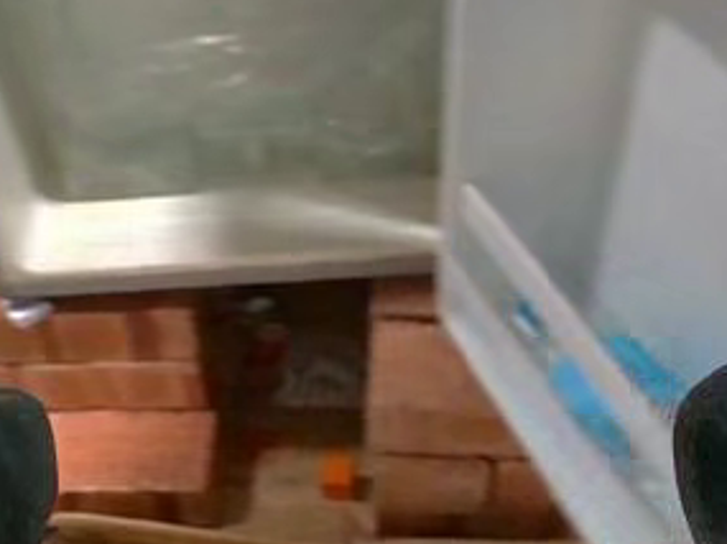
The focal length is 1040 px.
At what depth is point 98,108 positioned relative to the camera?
34.16 inches

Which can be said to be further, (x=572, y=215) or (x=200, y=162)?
(x=200, y=162)

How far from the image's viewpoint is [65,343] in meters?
0.902

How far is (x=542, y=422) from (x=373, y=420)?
0.232 metres

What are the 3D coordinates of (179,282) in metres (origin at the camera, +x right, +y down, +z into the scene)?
(-0.152, 0.009, 0.854)

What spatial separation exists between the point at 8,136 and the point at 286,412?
37.2 centimetres

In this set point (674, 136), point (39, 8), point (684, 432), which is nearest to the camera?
point (684, 432)

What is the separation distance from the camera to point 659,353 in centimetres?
59.1

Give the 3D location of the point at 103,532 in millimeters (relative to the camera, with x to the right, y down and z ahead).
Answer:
(-229, 230, 887)

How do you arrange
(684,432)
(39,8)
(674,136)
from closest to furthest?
1. (684,432)
2. (674,136)
3. (39,8)

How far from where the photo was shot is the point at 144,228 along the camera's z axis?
86.6cm

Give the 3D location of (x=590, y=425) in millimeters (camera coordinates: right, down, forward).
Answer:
(125, 85, 575)

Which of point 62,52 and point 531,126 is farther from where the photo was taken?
point 62,52

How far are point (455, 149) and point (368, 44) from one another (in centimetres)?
24.0

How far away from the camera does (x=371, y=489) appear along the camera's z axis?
94.7 centimetres

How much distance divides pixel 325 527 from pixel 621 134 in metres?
0.487

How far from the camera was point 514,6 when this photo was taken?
0.568 meters

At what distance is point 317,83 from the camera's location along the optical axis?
0.866 metres

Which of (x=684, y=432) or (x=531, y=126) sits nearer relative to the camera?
(x=684, y=432)

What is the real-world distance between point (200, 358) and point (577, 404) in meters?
0.435

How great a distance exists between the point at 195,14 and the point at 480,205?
31.6cm

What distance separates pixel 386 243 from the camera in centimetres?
85.0

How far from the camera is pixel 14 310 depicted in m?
0.872
